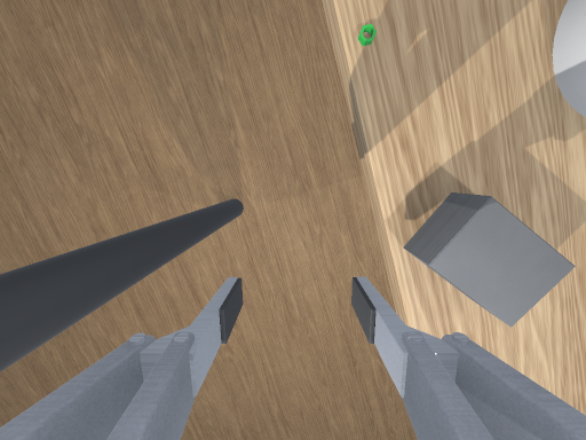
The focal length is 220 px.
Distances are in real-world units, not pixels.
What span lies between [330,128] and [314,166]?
183 millimetres

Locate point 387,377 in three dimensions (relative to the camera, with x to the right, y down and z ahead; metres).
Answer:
(0.535, 0.892, 1.264)

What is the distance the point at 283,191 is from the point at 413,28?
94.0 centimetres

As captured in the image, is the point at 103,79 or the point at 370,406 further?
the point at 370,406

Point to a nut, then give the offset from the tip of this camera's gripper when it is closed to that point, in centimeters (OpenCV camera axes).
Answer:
(370, 31), offset (4.9, -16.7, 1.7)

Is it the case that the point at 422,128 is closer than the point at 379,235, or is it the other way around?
the point at 422,128

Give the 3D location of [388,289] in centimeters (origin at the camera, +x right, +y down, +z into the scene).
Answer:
(49.9, 36.1, 116.4)

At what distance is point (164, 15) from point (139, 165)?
650 mm

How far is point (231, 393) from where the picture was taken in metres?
1.304

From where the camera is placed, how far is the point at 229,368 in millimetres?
1272

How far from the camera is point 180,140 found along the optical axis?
1045mm

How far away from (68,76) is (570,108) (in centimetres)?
157.8

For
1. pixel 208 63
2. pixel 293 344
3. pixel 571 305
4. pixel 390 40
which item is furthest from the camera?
pixel 293 344

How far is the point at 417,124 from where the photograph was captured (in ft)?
0.526

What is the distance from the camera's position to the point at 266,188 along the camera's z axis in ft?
3.541

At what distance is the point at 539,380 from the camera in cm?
19.8

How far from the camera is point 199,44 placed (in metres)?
0.969

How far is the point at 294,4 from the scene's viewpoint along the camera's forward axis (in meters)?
0.935

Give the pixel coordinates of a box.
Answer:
(489, 254)
